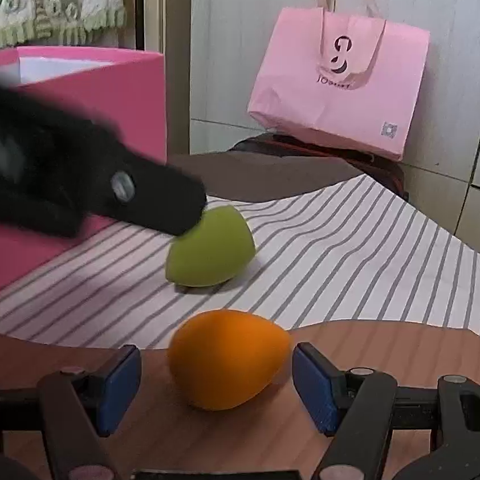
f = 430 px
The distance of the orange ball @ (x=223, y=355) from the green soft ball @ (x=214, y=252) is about 76 mm.
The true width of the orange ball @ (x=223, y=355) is 45 mm.
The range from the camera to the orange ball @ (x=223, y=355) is 155 mm.
